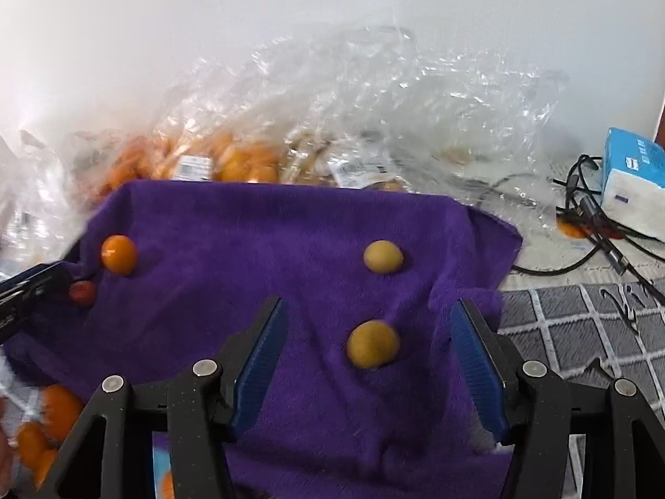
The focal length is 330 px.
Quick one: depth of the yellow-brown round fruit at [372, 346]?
approx. 165mm
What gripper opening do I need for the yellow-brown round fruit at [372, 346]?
approx. 30mm
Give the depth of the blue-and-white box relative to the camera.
approx. 237mm
